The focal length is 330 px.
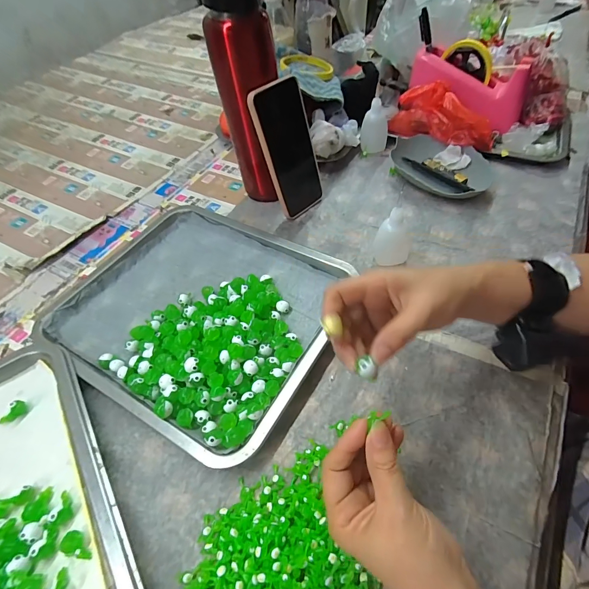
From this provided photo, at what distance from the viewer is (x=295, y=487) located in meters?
0.28

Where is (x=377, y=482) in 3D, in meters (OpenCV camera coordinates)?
(0.052, 0.116, 0.194)

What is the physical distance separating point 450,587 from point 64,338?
0.43 metres

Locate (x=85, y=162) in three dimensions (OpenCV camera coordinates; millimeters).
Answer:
(-370, -233, 651)

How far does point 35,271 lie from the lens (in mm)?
482

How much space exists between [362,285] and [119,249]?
0.39 meters

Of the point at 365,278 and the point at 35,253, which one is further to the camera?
the point at 35,253

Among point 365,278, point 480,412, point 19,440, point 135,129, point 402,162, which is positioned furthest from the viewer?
point 135,129

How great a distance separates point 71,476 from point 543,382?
1.487ft

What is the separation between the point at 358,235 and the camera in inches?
18.23

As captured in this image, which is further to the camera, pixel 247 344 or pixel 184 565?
pixel 247 344

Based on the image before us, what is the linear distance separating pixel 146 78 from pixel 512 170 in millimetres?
829

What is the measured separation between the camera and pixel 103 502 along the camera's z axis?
274mm

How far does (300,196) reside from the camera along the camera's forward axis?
662 mm

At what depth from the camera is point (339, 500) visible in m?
0.20

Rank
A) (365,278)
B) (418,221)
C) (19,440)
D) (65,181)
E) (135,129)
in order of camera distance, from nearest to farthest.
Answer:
1. (365,278)
2. (19,440)
3. (418,221)
4. (65,181)
5. (135,129)

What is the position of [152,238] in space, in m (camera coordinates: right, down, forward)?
(-0.194, -0.076, 0.491)

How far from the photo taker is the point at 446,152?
20.68 inches

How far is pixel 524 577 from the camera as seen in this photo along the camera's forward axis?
8.75 inches

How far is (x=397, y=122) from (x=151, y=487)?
2.048 ft

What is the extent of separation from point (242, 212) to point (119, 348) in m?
0.26

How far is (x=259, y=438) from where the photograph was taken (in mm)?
293
